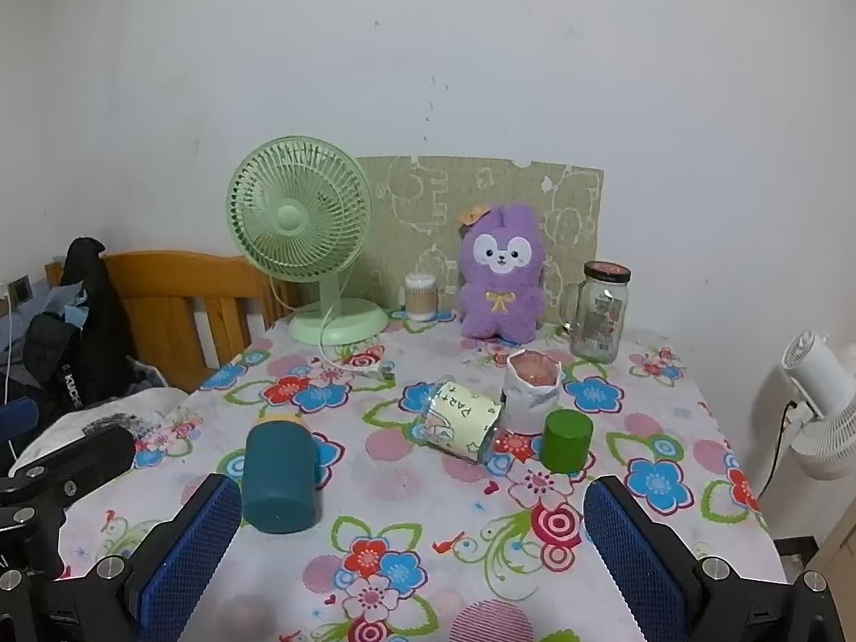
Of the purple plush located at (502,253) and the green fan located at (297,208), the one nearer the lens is the green fan.
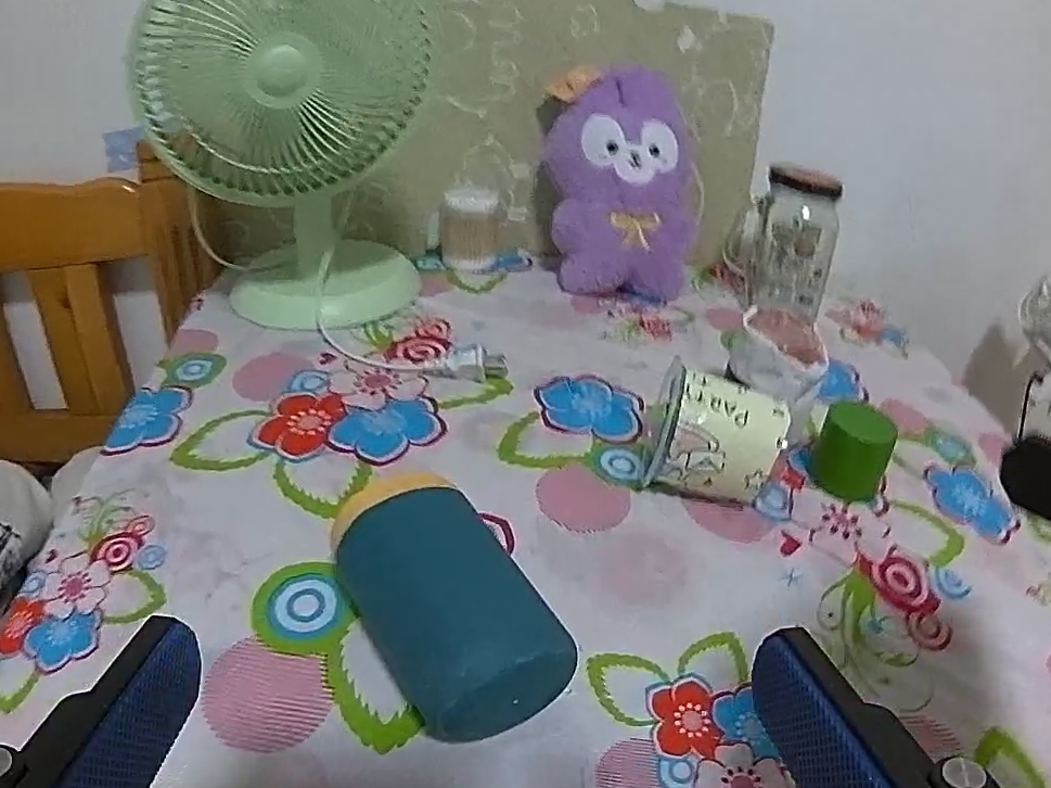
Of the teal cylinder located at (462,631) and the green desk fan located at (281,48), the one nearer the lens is the teal cylinder.
